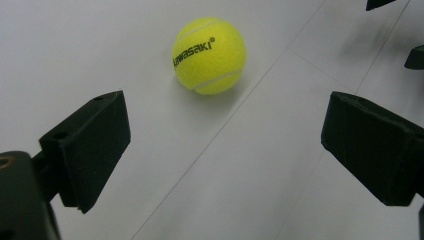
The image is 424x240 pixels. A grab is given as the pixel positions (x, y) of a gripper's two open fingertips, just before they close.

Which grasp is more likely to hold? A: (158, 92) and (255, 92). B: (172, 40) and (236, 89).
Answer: B

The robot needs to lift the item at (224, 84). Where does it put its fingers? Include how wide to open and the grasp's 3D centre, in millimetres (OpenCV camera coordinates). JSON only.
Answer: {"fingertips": [[160, 53], [255, 70]], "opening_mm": 86, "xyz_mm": [-4, -52, 194]}

